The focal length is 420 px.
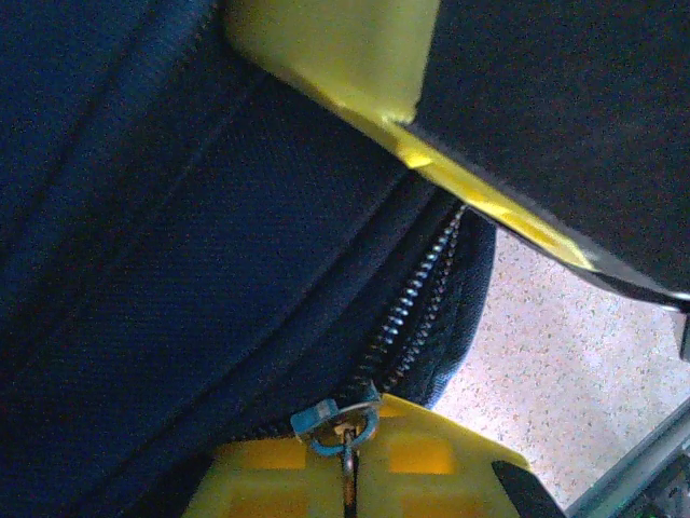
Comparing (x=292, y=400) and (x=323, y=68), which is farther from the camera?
(x=292, y=400)

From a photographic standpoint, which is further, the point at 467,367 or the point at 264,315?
the point at 467,367

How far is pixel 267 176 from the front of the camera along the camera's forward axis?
0.204 feet

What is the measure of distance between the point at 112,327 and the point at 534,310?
0.899 feet

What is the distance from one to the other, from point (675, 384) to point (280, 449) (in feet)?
1.526

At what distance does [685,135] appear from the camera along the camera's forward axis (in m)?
0.038

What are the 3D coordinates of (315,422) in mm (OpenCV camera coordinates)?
(-5, 28, 71)

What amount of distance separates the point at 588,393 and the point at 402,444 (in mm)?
320

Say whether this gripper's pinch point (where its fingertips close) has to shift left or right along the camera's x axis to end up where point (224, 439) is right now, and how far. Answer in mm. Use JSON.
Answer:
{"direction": "left", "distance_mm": 21}

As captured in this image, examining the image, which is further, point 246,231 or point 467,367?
point 467,367

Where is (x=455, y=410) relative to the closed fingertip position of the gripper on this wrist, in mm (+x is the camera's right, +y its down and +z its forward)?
(67, 59, 165)

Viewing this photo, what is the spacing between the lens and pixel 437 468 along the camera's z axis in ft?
0.236

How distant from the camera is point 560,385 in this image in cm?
30.5

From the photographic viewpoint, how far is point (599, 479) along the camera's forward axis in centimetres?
35.1

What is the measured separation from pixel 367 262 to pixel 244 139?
0.090 ft

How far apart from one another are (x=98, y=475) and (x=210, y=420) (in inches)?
0.66

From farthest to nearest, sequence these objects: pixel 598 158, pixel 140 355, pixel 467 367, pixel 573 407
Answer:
pixel 573 407
pixel 467 367
pixel 140 355
pixel 598 158

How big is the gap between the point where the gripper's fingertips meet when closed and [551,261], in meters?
0.237

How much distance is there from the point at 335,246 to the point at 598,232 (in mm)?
36

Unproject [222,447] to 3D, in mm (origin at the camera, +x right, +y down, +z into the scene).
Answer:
(-19, 30, 66)

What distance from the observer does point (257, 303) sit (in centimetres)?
6.4

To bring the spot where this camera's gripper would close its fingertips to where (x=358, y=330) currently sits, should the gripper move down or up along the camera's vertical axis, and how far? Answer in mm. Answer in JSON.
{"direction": "up", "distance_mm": 21}

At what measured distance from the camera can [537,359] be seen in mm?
289

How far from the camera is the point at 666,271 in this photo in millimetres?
40

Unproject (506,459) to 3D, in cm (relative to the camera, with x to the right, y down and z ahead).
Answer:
(2.4, 3.0, 6.3)

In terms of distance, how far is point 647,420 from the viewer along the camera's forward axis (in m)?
0.377

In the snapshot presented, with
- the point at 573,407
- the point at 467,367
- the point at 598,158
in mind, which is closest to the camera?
the point at 598,158
